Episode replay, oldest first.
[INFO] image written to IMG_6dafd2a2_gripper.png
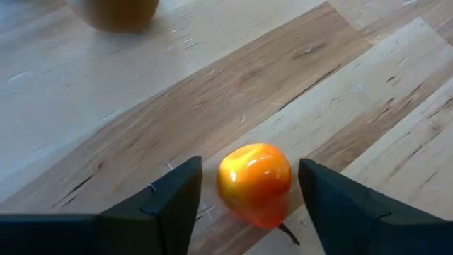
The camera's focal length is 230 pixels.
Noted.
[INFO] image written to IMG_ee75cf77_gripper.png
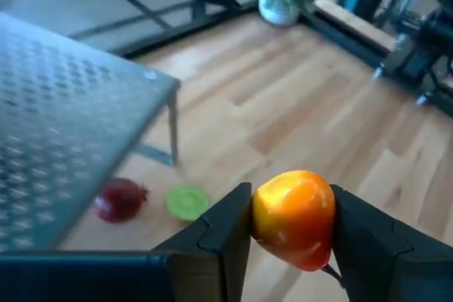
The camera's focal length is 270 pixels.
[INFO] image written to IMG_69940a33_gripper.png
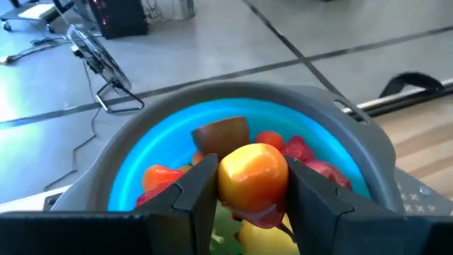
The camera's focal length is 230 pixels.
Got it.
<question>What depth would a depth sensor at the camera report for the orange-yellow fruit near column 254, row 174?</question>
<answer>8.3 cm.</answer>
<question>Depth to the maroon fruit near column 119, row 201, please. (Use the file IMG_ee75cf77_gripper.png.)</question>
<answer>27.3 cm.</answer>
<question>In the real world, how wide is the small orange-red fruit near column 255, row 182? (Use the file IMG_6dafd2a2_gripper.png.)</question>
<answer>3.2 cm.</answer>
